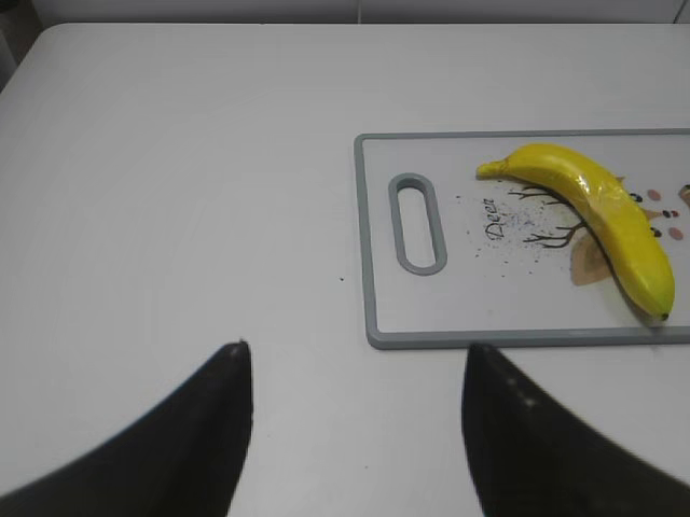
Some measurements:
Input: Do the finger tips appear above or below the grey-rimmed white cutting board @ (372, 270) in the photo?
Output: below
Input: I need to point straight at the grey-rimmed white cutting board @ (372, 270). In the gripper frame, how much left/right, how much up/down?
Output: 0.6 inches right, then 3.5 inches down
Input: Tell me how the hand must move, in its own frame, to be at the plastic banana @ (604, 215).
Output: 7.6 inches right, then 2.0 inches down, then 11.5 inches forward
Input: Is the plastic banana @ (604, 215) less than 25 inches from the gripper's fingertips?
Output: yes
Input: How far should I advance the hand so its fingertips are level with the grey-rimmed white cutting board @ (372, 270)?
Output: 10.6 inches
